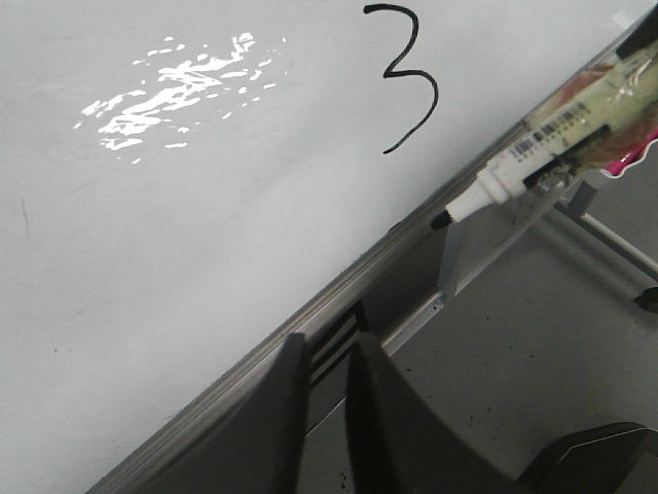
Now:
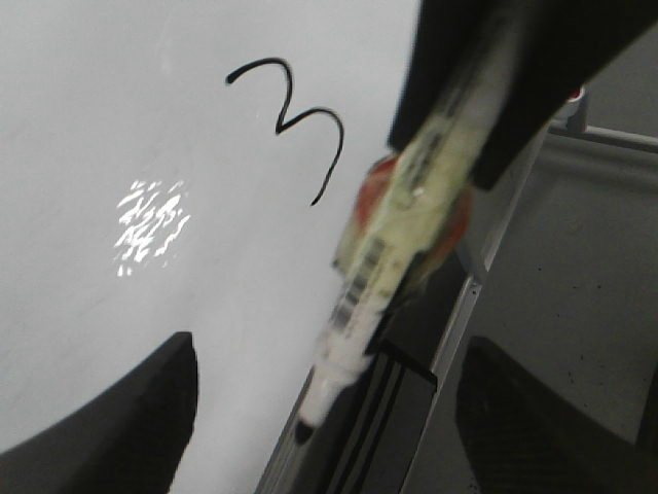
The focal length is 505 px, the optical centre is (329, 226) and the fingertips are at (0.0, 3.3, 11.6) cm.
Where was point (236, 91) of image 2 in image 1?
[368, 23]
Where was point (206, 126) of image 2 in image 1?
[330, 40]
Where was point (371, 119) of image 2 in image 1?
[458, 108]
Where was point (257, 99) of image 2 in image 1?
[381, 39]
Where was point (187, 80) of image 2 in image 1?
out of view
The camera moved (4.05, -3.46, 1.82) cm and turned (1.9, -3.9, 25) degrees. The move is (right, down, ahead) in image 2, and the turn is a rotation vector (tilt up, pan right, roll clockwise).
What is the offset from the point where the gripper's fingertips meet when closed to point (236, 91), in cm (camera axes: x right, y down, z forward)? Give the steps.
In image 1: (368, 23)
Lens distortion: small
Corrected for the turn = (368, 23) rotated by (-1.9, 3.9, -25) degrees = (316, 37)
Disparity in x = 316 − 236 = 80 px
Pixels from centre = 316 − 329 = -13 px
Depth = (focal length × move right − pixels from centre × move ahead) ÷ disparity = (505 × 4.05 − (-13) × 1.82) ÷ 80 = (2045.25 − (-23.66)) ÷ 80 = 2068.91 ÷ 80 = 25.9 cm
Right of the camera = (x − centre x) × depth ÷ focal length = (236 − 329) × 25.9 ÷ 505 = -4.8 cm
Down from the camera = (y − centre y) × depth ÷ focal length = (91 − 226) × 25.9 ÷ 505 = -6.9 cm
Offset = (right, down, depth) − fingertips = (-4.8, -6.9, 25.9) − (0.0, 3.3, 11.6) = (-4.8, -10.2, 14.3) cm
Between the fingers? no
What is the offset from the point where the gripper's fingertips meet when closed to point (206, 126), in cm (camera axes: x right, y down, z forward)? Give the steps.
In image 1: (330, 40)
Lens distortion: small
Corrected for the turn = (330, 40) rotated by (-1.9, 3.9, -25) degrees = (289, 68)
Disparity in x = 289 − 206 = 83 px
Pixels from centre = 289 − 329 = -40 px
Depth = (focal length × move right − pixels from centre × move ahead) ÷ disparity = (505 × 4.05 − (-40) × 1.82) ÷ 83 = (2045.25 − (-72.8)) ÷ 83 = 2118.05 ÷ 83 = 25.5 cm
Right of the camera = (x − centre x) × depth ÷ focal length = (206 − 329) × 25.5 ÷ 505 = -6.2 cm
Down from the camera = (y − centre y) × depth ÷ focal length = (126 − 226) × 25.5 ÷ 505 = -5.0 cm
Offset = (right, down, depth) − fingertips = (-6.2, -5.0, 25.5) − (0.0, 3.3, 11.6) = (-6.2, -8.3, 13.9) cm
Between the fingers? no
